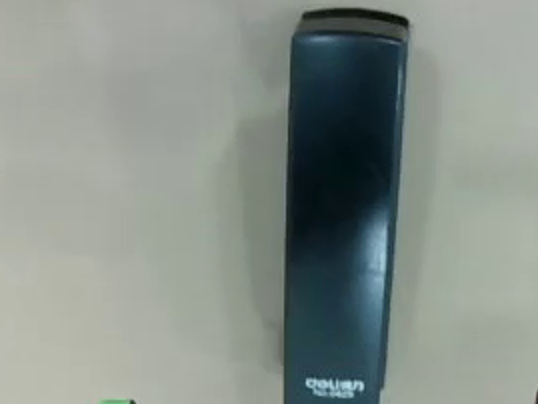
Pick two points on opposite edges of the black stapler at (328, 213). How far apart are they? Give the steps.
Physical size ≈ 2.8 cm
Opposite edges: (287, 211), (397, 217)
Size in the image = sqrt((397 - 287)^2 + (217 - 211)^2) = 110 px
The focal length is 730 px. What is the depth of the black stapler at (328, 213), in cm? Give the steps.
Distance = focal length * physical size / size in the image = 730 * 2.8 / 110 = 18.6 cm
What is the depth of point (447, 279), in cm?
23.3
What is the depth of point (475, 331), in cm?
23.5
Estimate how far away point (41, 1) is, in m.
0.223
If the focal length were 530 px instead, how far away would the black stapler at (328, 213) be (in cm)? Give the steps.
Distance = focal length * physical size / size in the image = 530 * 2.8 / 110 = 13.5 cm
